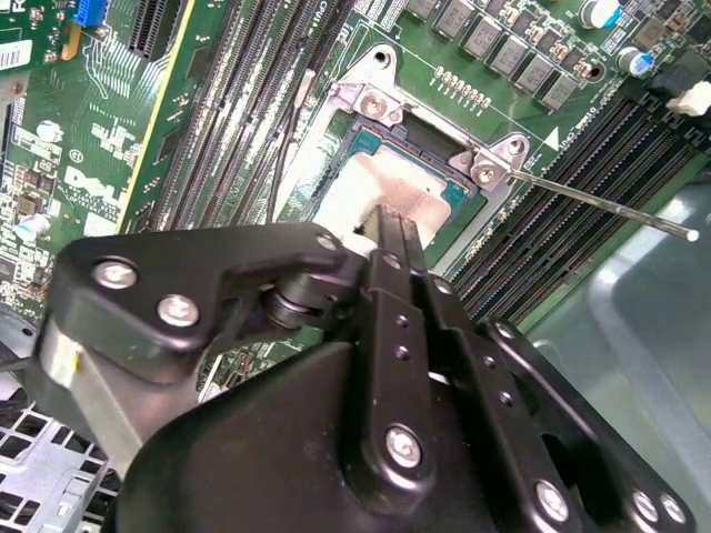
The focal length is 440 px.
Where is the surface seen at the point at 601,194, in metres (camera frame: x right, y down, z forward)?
(0.092, -0.025, 0.163)

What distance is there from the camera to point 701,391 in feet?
0.420

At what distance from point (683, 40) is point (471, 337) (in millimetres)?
120

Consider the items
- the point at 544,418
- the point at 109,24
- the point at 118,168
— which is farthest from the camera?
the point at 118,168

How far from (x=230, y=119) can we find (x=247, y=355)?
11.7 centimetres

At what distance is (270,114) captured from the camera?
0.153 m

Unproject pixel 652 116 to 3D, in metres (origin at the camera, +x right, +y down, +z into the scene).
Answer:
(0.099, -0.049, 0.144)

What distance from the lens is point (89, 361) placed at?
6.9cm

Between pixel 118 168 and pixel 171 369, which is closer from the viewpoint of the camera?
pixel 171 369

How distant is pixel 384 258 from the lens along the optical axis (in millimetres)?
126

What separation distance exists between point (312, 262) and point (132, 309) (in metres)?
0.047

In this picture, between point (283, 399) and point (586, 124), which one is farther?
point (586, 124)

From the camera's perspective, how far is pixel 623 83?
143 mm

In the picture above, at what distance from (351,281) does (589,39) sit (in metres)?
0.109

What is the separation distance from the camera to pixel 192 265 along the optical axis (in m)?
0.084

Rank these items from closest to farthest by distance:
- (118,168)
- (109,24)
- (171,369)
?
(171,369)
(109,24)
(118,168)

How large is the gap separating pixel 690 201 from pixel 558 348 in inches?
2.91

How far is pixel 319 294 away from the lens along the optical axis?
11.1 cm

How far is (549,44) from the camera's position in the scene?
0.454 feet

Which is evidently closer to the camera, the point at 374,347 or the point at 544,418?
the point at 374,347

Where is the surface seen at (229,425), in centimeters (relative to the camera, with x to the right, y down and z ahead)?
(-1.8, 2.3, 6.2)

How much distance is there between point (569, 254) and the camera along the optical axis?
179 millimetres

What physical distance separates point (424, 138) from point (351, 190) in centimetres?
3.2
